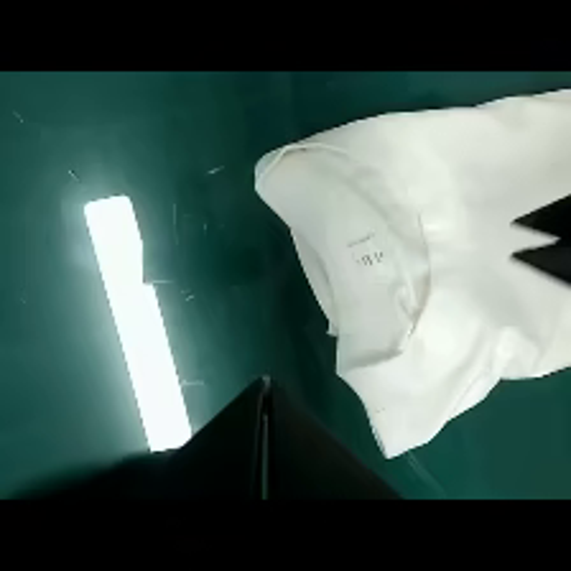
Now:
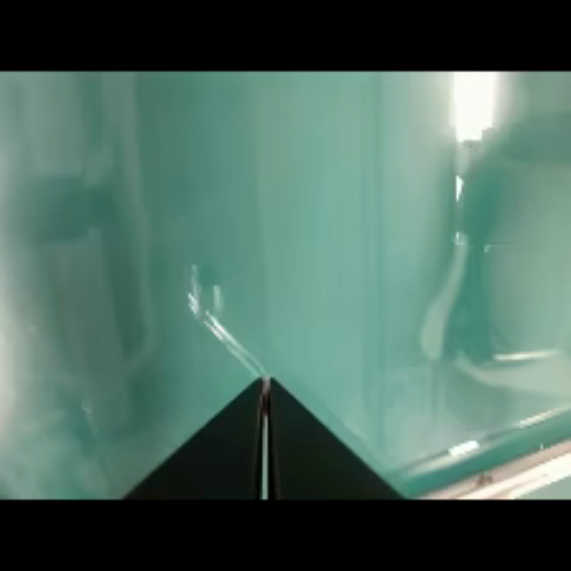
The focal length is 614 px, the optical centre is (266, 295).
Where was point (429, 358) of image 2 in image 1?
out of view
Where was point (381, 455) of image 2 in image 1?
out of view
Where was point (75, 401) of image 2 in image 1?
out of view
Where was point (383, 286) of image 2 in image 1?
out of view
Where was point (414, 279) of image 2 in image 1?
out of view
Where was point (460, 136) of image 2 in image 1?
out of view
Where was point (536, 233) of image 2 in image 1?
out of view
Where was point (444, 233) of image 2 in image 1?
out of view
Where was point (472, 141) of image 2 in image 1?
out of view
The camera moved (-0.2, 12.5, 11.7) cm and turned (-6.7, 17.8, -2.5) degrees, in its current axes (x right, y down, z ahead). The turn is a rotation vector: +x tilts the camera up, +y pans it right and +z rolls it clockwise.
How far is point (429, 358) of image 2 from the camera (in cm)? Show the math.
Match in image 1: out of view, so can't triangulate
Depth ≈ 43.9 cm
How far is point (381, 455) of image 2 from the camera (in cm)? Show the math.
Match in image 1: out of view, so can't triangulate
Depth ≈ 44.7 cm
